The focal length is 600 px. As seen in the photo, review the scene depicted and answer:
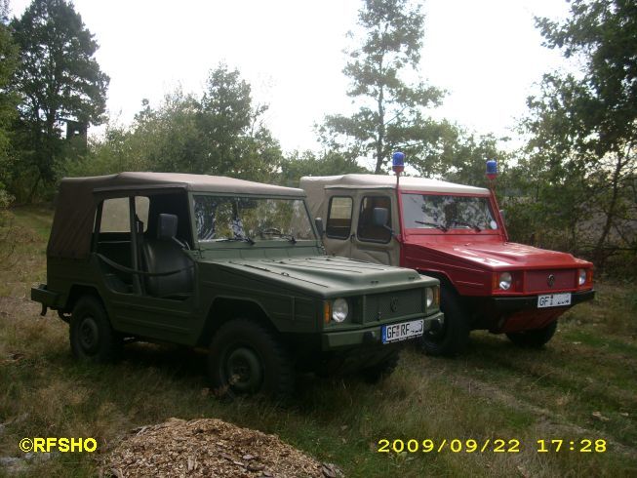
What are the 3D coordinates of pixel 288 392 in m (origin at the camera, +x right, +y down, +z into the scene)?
(-0.22, 1.12, 4.38)

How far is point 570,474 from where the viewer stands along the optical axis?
3861 mm

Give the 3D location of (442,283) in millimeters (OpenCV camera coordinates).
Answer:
(1377, 493, 6676)

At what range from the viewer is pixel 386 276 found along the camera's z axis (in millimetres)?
4742

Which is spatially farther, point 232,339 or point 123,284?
point 123,284

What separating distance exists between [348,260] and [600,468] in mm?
2643

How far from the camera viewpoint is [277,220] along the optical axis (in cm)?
587

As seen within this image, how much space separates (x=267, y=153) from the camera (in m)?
20.3

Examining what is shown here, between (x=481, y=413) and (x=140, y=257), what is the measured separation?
3.36 meters

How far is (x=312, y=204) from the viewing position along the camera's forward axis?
851 cm

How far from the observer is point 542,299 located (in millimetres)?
6297

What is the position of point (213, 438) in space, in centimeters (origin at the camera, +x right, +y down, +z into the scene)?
(-64, 120, 363)

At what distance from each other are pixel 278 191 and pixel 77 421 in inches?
108

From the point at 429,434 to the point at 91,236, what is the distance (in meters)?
3.81

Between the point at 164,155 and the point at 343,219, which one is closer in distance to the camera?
the point at 343,219

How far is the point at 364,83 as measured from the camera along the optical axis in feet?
64.5

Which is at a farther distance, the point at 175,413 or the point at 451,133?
the point at 451,133

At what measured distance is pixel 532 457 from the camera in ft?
13.3

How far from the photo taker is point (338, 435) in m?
4.27

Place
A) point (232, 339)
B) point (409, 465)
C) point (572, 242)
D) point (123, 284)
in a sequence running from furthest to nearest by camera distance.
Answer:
1. point (572, 242)
2. point (123, 284)
3. point (232, 339)
4. point (409, 465)

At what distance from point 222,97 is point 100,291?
13544 mm

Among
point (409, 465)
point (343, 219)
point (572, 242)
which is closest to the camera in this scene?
point (409, 465)

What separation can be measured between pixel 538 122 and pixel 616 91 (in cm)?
450
